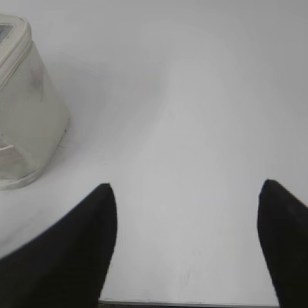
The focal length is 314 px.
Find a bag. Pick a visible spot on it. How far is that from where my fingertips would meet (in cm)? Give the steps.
Where the fingertips would meet: pixel (189, 208), depth ≈ 12.1 cm
Bag: pixel (17, 109), depth ≈ 31.5 cm
Forward = object depth - fingertip depth = 31.5 - 12.1 = 19.4 cm
Right of the fingertips ≈ -17.2 cm
Down from the fingertips ≈ -5.8 cm
Straight-line distance = √(forward² + right² + down²) = √(19.4² + (-17.2)² + (-5.8)²) = 26.6 cm
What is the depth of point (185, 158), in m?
0.394
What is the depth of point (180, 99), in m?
0.454
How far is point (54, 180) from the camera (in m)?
0.374
